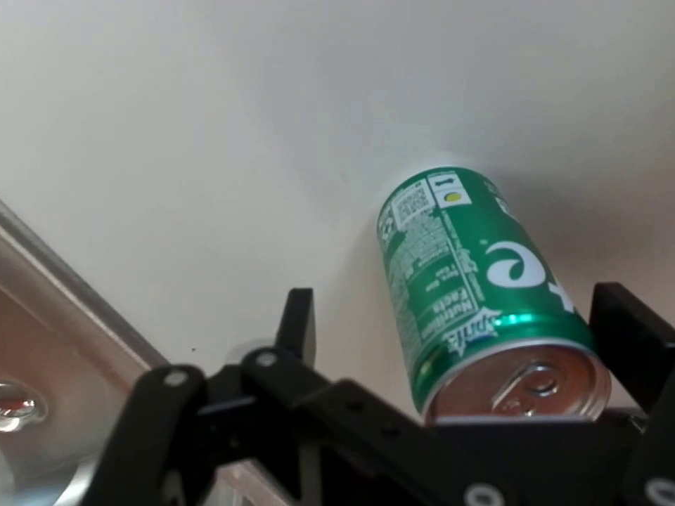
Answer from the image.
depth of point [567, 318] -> Estimated at 5.5 inches.
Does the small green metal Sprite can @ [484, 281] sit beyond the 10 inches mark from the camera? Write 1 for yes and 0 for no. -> 0
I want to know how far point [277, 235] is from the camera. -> Approximately 8.4 inches.
